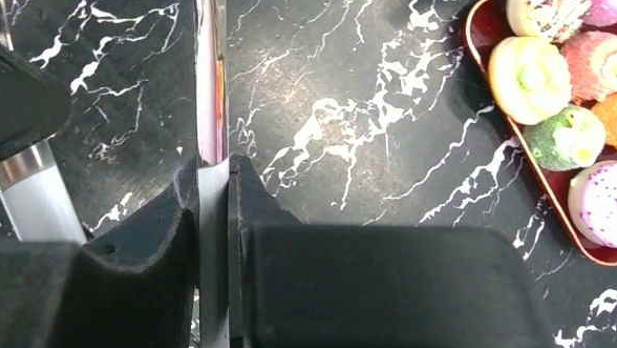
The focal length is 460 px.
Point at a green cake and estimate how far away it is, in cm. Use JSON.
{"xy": [564, 140], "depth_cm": 34.7}
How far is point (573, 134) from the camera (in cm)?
34.6
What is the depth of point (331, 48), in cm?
37.7
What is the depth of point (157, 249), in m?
0.071
